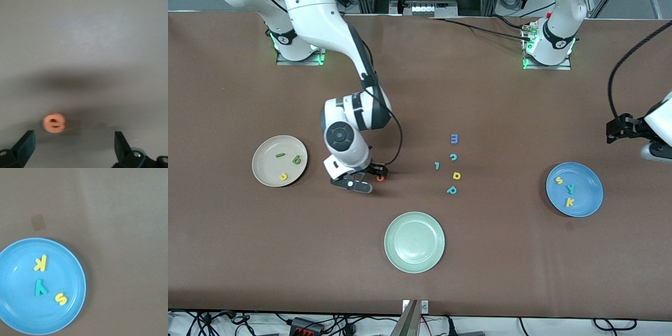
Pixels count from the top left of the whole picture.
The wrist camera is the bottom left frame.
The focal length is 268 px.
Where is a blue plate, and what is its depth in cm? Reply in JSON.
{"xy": [5, 305], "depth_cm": 55.8}
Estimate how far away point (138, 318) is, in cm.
56.3
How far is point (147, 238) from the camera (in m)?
0.53
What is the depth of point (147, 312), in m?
0.56
